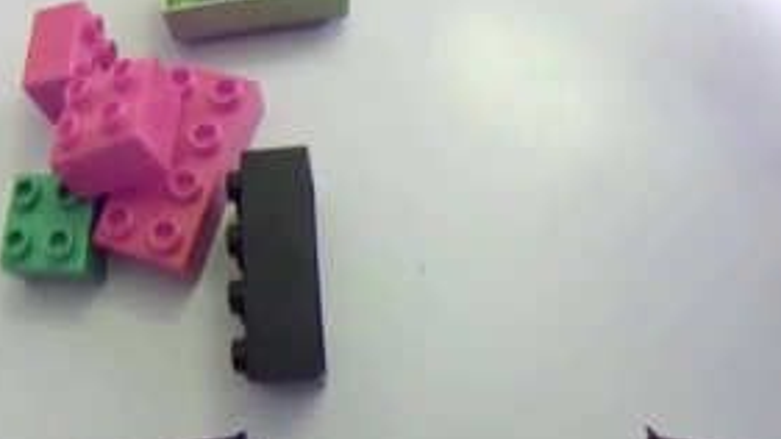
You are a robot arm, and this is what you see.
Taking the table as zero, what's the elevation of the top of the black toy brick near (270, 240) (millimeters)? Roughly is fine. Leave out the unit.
32
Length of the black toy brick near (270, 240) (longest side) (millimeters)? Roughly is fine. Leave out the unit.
61
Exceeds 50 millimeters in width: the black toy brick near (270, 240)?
No.
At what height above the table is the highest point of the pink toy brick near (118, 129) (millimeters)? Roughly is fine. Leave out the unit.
47
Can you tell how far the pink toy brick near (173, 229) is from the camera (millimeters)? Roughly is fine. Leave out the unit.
167
